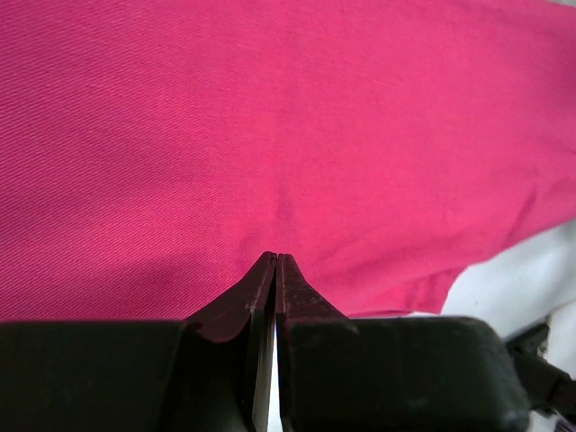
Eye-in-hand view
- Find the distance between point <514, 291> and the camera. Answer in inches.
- 17.4 inches.
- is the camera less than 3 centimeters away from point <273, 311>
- Nope.
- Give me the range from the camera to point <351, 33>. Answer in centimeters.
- 21.6 centimeters.
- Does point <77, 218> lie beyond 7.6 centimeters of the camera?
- Yep.
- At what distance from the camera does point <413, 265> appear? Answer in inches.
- 11.7 inches.
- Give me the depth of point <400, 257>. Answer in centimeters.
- 28.9 centimeters.
